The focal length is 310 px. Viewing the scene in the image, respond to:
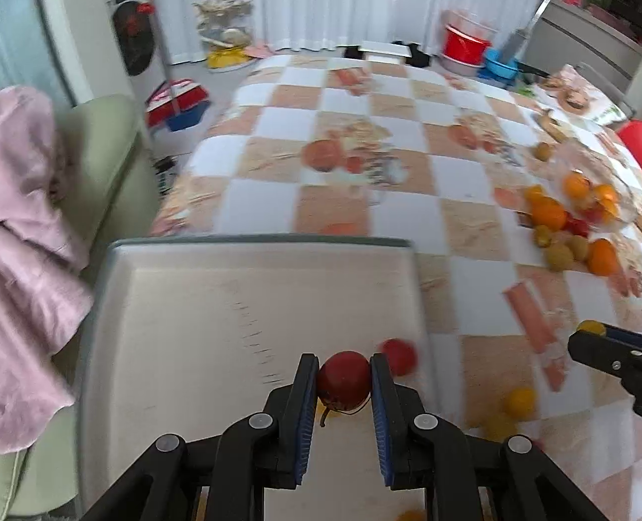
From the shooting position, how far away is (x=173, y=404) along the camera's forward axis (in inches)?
6.30

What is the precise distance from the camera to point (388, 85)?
0.384 metres

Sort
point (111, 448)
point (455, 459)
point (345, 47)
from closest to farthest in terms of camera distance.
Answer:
1. point (455, 459)
2. point (111, 448)
3. point (345, 47)

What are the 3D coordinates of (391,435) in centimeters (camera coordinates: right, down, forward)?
(1.8, 4.6, 7.1)

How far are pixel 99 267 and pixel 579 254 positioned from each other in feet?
2.539

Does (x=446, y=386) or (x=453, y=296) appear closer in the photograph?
(x=446, y=386)

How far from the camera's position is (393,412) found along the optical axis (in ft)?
0.259

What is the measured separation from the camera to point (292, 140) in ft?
0.997

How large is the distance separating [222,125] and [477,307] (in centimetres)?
31.7

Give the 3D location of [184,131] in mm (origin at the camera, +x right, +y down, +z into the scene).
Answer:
(-668, -636, 1302)

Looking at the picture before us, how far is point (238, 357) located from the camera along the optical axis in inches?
7.04

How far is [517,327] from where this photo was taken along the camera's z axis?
0.194 metres

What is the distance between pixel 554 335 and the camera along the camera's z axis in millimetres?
188

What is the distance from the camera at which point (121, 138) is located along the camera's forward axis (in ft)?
1.745

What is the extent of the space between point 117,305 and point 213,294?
0.246ft

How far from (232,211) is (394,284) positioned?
0.143 m

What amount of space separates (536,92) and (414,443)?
4.609ft

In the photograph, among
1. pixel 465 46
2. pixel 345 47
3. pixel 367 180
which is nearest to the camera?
pixel 367 180

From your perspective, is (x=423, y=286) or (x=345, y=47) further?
(x=345, y=47)

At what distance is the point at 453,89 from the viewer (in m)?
0.394

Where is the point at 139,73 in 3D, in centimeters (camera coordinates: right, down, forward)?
(-106.1, -109.4, 130.3)

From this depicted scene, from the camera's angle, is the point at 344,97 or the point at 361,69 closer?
the point at 344,97

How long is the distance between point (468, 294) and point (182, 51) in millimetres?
2549
